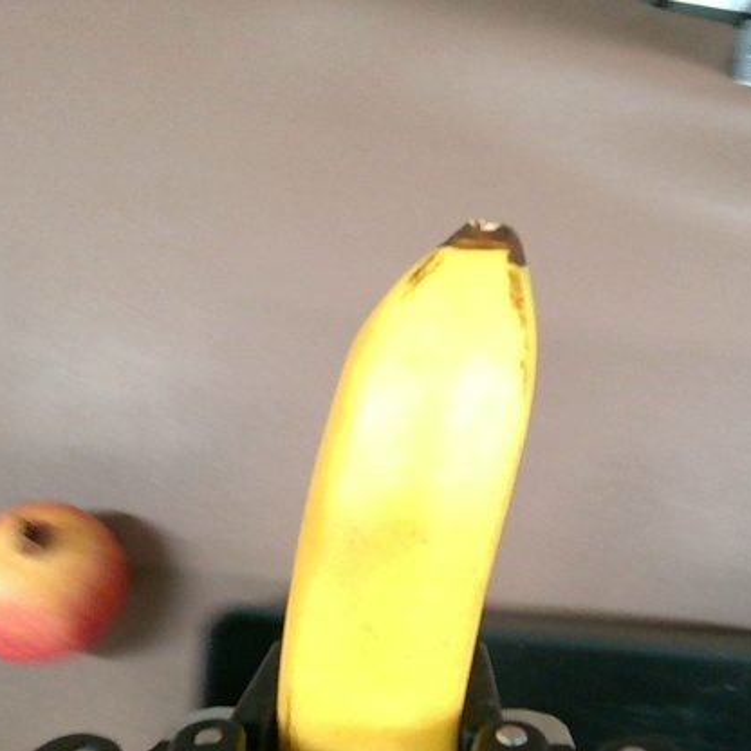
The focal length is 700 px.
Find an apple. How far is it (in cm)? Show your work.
Location: (40, 576)
Endpoints: (38, 502), (38, 661)
Apparent size = 661 - 502 = 159 px
Real size ≈ 7.5 cm
Distance = focal length * real size / apparent size = 700 * 7.5 / 159 = 33.0 cm
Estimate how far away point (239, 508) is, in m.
0.386
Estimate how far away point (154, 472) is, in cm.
38.9
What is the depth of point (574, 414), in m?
0.383
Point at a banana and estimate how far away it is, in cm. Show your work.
Location: (417, 461)
Endpoints: (302, 526), (492, 564)
Apparent size = sqrt((492 - 302)^2 + (564 - 526)^2) = 194 px
Real size ≈ 3.3 cm
Distance = focal length * real size / apparent size = 700 * 3.3 / 194 = 11.9 cm
